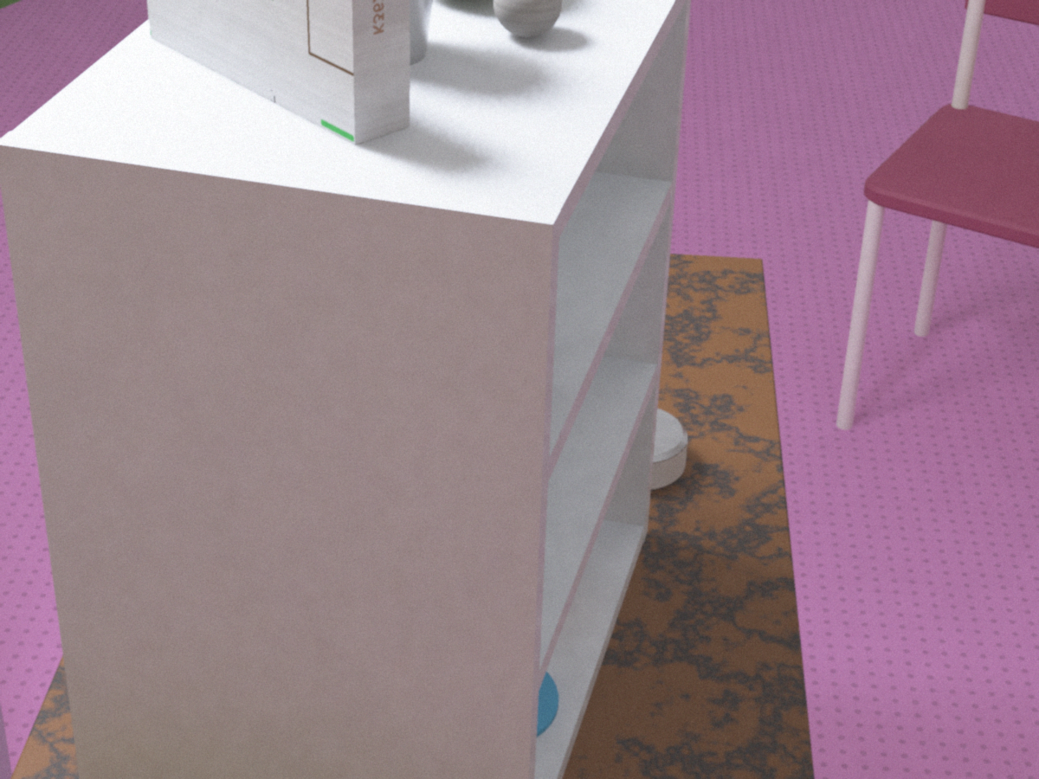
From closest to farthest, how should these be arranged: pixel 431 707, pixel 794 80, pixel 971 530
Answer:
pixel 431 707 → pixel 971 530 → pixel 794 80

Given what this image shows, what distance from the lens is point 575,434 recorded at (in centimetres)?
124.4

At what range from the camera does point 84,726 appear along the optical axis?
3.719 feet

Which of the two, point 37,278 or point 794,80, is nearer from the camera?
point 37,278

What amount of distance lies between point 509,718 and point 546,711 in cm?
18.1

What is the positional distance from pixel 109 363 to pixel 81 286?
0.154 feet

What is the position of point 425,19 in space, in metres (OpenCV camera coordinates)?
(-0.052, -0.206, 1.024)

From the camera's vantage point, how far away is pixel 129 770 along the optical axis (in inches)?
45.03

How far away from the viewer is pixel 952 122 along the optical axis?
10.372 feet

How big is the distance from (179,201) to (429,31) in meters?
0.201

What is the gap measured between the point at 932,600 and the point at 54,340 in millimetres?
2029

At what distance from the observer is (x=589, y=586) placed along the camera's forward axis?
133.8cm

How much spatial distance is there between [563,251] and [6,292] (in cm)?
254.6

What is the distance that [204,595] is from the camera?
105.1 centimetres

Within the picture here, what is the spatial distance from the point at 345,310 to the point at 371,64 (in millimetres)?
124

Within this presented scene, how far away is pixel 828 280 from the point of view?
363.0cm

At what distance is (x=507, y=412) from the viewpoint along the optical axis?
93.2cm

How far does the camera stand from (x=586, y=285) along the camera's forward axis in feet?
3.681

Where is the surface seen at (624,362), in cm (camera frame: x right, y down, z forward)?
(7.6, -2.0, 132.6)

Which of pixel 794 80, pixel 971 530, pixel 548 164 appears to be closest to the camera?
pixel 548 164

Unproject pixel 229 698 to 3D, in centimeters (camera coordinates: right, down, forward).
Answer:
(-17.2, 18.2, 108.8)

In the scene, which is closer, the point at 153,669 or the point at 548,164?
the point at 548,164
